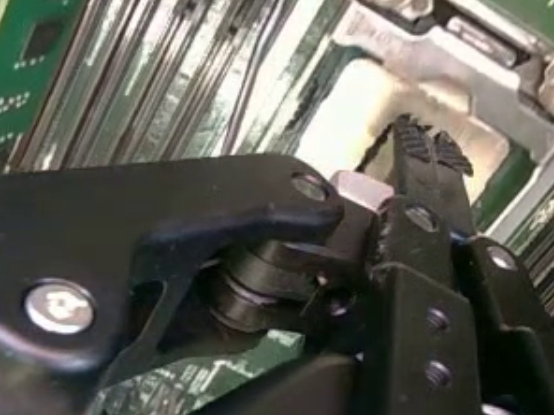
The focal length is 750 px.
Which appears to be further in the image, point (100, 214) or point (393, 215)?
point (393, 215)

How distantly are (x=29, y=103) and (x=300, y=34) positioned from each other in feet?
0.205

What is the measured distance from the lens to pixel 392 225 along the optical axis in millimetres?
115

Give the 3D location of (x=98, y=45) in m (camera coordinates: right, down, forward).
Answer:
(-0.040, -0.037, 0.173)

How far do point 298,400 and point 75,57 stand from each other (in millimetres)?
121

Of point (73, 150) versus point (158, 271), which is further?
point (73, 150)

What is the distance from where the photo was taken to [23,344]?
6.6cm

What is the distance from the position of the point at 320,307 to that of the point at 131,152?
0.089m

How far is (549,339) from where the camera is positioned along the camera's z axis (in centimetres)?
9.9

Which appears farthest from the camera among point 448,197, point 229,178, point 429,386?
point 448,197

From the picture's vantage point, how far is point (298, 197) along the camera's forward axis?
0.361 ft

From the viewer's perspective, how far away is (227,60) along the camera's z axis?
17.2 cm

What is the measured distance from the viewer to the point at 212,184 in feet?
0.337

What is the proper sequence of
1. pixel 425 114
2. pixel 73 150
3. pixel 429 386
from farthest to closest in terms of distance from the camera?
pixel 73 150 → pixel 425 114 → pixel 429 386

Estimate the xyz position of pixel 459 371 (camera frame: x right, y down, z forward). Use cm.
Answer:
(2.1, 1.9, 8.3)

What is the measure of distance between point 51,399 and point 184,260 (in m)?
0.030

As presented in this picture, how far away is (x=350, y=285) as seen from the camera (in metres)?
0.113

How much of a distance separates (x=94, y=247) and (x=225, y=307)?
32mm

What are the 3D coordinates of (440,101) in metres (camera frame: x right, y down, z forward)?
(0.037, -0.024, 0.164)

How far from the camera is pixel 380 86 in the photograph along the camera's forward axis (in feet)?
0.537

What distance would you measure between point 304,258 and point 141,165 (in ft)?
0.087

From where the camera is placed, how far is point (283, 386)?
79 millimetres

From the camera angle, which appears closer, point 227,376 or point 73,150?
point 73,150
